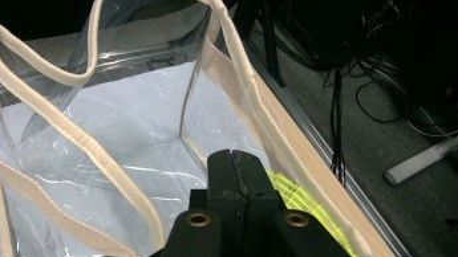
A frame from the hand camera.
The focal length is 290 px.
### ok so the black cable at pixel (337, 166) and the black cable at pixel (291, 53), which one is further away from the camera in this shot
Farther: the black cable at pixel (291, 53)

